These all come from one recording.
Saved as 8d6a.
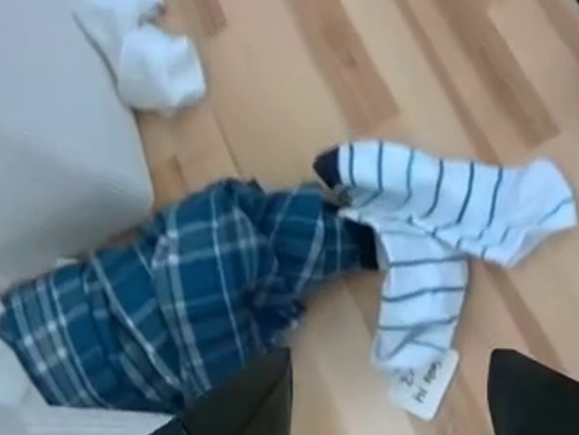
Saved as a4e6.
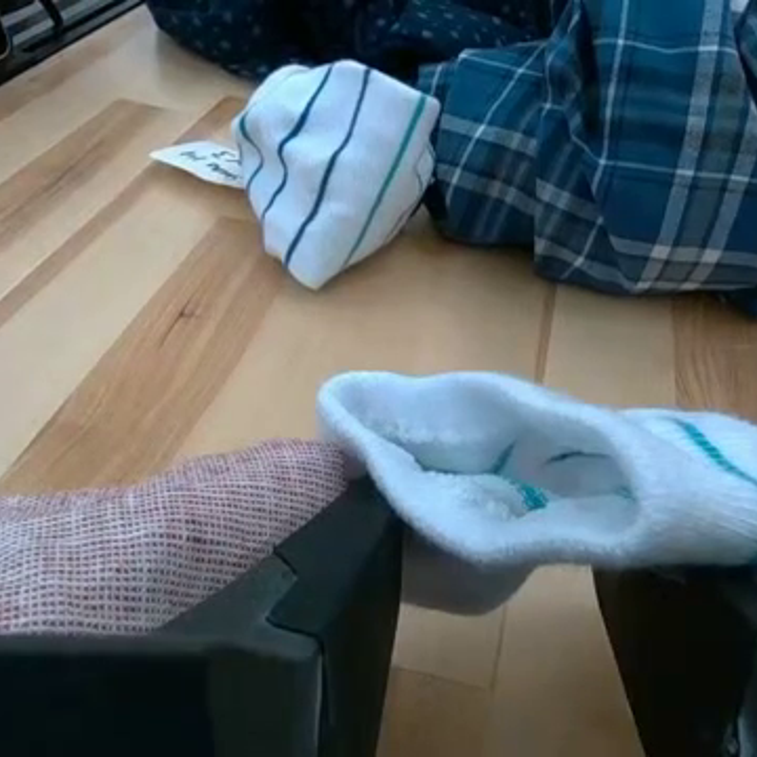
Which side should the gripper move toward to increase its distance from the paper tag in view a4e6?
Right
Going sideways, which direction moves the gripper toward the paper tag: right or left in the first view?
Right
